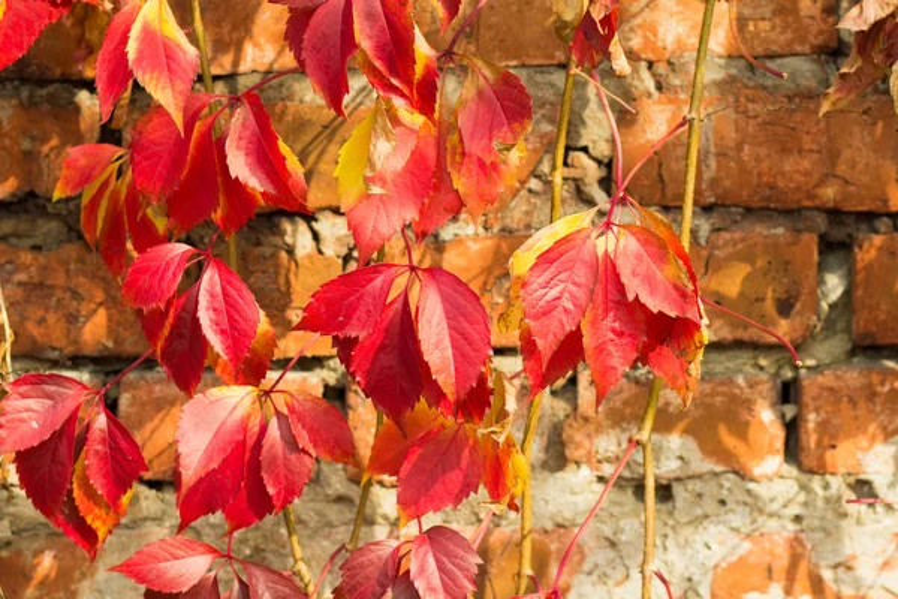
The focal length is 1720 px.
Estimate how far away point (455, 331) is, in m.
1.178
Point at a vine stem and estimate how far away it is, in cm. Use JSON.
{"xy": [362, 499], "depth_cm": 135.9}
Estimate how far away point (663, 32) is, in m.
1.403
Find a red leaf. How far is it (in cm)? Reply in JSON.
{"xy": [487, 134], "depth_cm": 122.4}
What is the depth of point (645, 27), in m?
1.402
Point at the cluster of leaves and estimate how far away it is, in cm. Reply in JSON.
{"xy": [608, 301], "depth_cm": 116.6}
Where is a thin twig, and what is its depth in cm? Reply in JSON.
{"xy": [594, 511], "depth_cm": 131.7}
